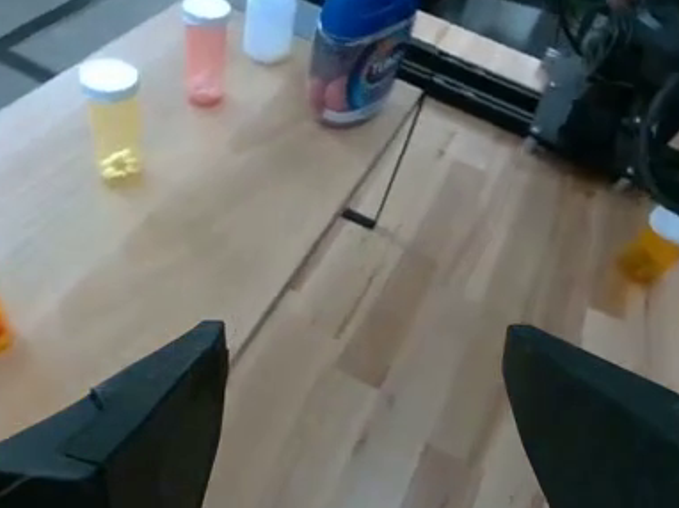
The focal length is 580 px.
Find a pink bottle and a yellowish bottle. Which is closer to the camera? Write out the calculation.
Pink bottle: at (205, 7), depth ≈ 32.5 cm
Yellowish bottle: at (111, 77), depth ≈ 26.9 cm
Comparison: 26.9 < 32.5
Answer: yellowish bottle
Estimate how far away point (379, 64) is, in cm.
34.3
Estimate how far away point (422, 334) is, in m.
0.460
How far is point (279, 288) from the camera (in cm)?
28.5
